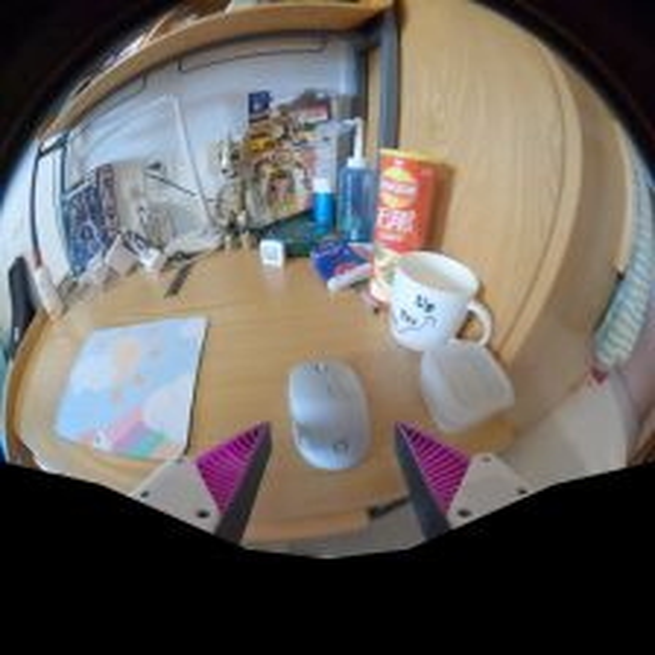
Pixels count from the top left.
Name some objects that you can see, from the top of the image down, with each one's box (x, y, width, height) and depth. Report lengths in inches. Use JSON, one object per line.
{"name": "blue pump bottle", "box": [336, 117, 41, 126], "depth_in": 16.5}
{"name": "gold robot figurine", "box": [216, 135, 41, 116], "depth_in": 18.3}
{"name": "red chip canister", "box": [368, 149, 71, 158], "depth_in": 9.2}
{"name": "white power adapter", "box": [123, 228, 44, 44], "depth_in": 16.5}
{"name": "white power adapter", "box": [105, 237, 32, 38], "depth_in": 16.7}
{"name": "blue snack packet", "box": [310, 240, 61, 52], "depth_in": 15.8}
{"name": "white mug", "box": [389, 251, 102, 100], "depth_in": 8.8}
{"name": "clear plastic container", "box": [418, 342, 97, 91], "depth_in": 7.8}
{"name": "white computer mouse", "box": [289, 360, 82, 111], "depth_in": 7.4}

